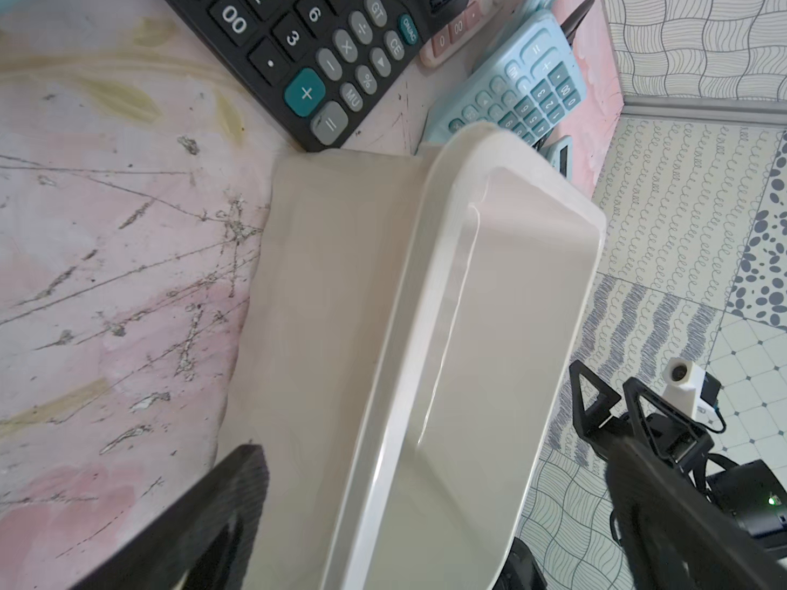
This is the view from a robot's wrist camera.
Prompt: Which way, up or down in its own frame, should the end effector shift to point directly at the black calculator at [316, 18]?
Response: The gripper should go up.

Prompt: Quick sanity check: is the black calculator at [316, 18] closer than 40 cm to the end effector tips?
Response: Yes

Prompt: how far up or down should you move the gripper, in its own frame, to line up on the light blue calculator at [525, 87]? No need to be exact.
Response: The gripper should go 7 cm up.

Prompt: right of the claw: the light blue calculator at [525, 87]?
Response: Yes

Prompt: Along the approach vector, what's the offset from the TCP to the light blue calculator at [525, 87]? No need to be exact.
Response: About 25 cm along the axis.

